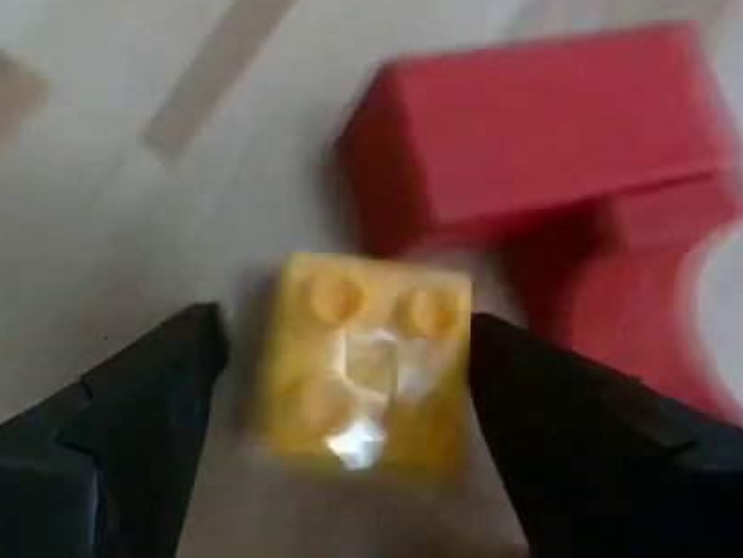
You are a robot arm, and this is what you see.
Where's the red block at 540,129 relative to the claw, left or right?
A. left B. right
B. right
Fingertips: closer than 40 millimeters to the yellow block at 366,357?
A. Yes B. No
A. Yes
